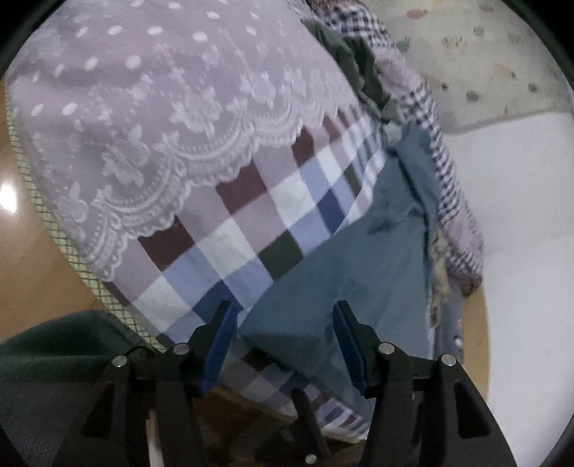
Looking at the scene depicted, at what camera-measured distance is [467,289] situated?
3.451ft

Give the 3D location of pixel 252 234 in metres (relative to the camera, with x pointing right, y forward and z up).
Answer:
(-0.015, 0.109, 0.007)

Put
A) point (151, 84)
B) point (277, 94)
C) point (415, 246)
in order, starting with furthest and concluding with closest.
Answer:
point (415, 246)
point (277, 94)
point (151, 84)

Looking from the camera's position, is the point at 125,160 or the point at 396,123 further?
the point at 396,123

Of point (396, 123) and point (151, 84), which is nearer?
point (151, 84)

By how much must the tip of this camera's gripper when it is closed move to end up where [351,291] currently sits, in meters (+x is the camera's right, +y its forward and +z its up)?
(0.051, 0.027, 0.003)

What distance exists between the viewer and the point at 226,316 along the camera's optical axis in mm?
93

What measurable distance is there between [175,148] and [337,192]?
0.11 metres

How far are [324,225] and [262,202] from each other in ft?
0.16

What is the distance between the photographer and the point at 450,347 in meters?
0.75

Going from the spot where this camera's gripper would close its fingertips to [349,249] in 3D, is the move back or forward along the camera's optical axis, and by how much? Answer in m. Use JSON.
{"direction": "forward", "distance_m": 0.028}

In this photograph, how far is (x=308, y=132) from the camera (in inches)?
5.14

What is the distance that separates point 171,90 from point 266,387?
0.606ft

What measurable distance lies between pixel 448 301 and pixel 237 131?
1363 millimetres

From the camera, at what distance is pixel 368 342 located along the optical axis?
8.2 centimetres

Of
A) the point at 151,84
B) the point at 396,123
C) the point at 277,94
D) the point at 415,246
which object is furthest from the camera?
the point at 396,123

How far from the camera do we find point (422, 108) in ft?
2.02

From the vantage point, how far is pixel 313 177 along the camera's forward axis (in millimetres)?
134

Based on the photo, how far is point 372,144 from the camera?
24.8cm

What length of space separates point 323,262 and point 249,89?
0.12 metres

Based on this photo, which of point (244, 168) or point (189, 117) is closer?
point (189, 117)

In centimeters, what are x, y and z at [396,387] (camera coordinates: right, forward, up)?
(3.7, 5.4, -4.5)

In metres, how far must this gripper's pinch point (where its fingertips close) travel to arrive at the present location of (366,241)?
0.09

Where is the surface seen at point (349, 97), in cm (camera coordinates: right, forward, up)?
(8.0, 21.0, 18.2)

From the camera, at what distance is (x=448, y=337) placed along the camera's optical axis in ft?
2.63

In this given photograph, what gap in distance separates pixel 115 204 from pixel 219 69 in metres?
0.09

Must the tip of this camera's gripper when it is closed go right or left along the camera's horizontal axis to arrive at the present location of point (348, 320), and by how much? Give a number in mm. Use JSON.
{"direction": "right", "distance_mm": 31}
